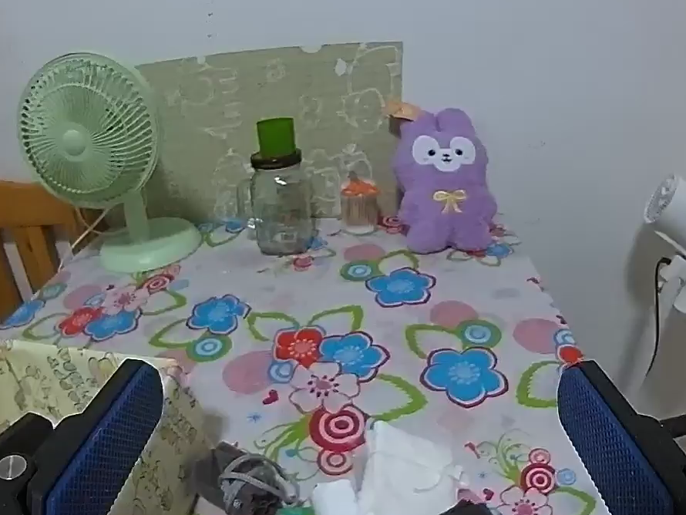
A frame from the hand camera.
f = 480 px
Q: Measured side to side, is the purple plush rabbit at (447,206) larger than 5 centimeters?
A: Yes.
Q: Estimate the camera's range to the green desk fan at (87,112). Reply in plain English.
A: Around 50.9 centimeters.
